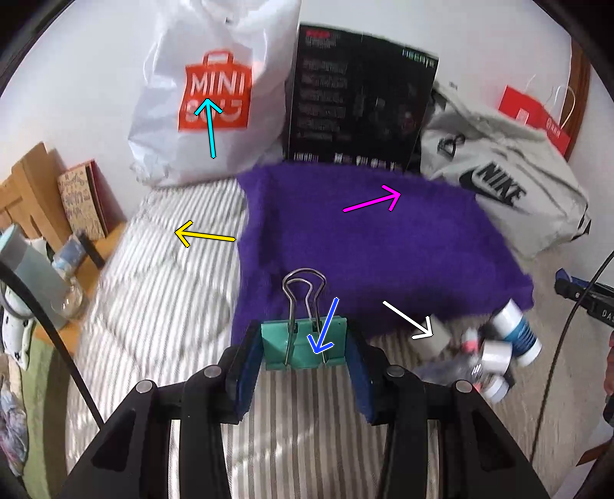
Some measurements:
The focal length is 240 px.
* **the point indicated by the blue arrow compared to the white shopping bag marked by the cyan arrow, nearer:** The point indicated by the blue arrow.
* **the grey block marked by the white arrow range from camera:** 16.9 centimeters.
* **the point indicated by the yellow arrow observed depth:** 25.2 centimeters.
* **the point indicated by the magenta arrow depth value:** 31.3 centimeters.
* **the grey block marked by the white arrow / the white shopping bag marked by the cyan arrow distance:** 32.9 centimeters.
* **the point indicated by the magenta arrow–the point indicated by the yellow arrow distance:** 30.4 centimeters.
